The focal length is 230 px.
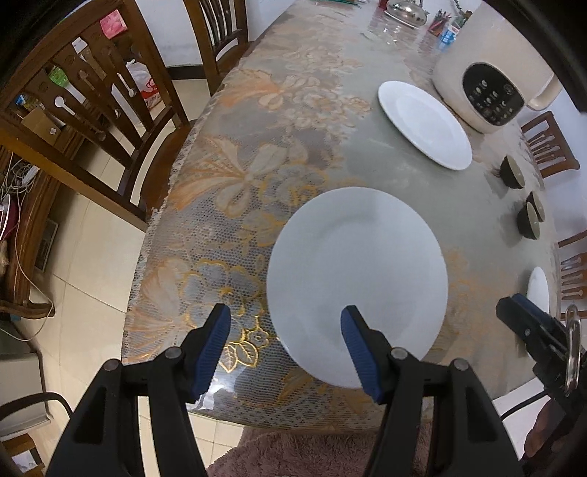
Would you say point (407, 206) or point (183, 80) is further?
point (183, 80)

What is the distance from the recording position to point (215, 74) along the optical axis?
1.905ft

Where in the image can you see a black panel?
(488,91)

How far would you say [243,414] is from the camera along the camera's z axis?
0.132 m

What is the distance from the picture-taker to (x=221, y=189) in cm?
16.9

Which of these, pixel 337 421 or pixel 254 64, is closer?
pixel 337 421

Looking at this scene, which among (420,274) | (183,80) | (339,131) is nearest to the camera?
(420,274)

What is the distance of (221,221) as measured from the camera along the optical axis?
0.536ft

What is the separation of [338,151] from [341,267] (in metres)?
0.108

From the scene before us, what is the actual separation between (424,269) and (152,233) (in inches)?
8.74

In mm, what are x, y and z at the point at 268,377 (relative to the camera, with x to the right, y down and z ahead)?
(-11, 90, 141)

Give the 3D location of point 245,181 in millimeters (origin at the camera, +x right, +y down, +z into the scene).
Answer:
(-31, -55, 172)

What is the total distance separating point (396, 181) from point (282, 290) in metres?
0.148

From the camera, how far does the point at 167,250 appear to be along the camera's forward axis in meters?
0.154

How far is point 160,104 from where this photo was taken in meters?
1.002

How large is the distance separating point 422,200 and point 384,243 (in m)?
0.074

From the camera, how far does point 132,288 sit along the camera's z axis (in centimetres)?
14.5

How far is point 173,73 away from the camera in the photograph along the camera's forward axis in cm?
108.5
